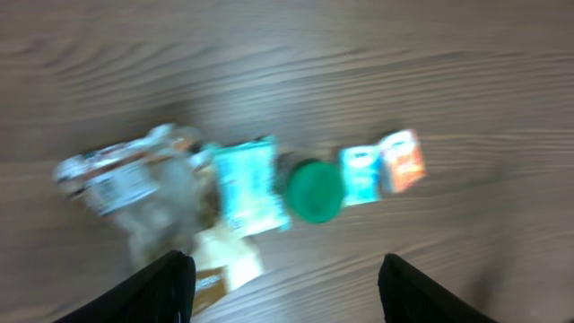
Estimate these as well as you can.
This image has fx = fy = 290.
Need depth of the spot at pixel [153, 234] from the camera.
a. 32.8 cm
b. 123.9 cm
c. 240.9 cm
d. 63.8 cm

a

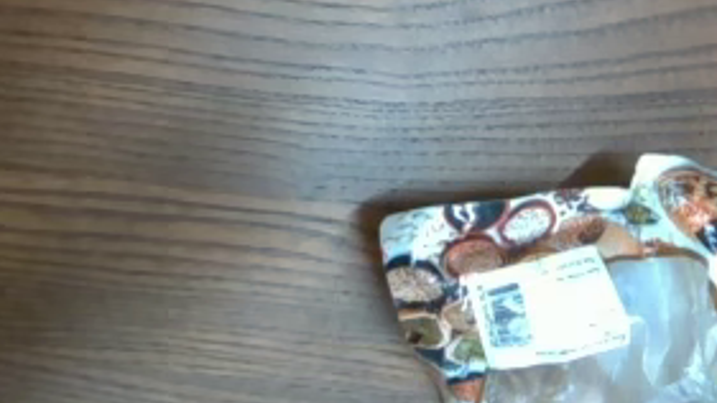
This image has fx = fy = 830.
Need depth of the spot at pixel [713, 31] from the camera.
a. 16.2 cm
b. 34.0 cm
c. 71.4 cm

b

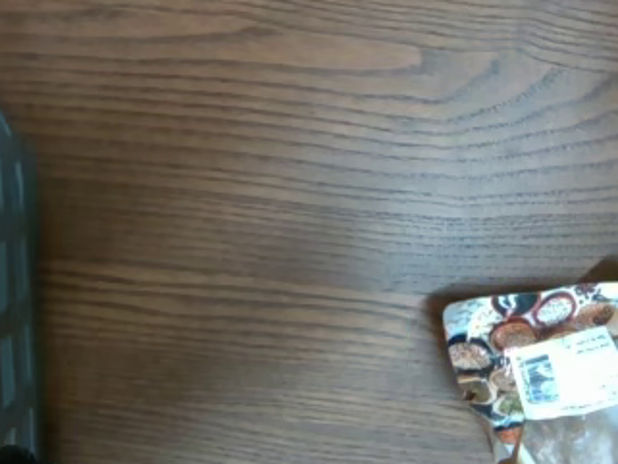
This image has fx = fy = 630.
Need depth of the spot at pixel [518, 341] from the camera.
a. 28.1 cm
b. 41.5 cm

a

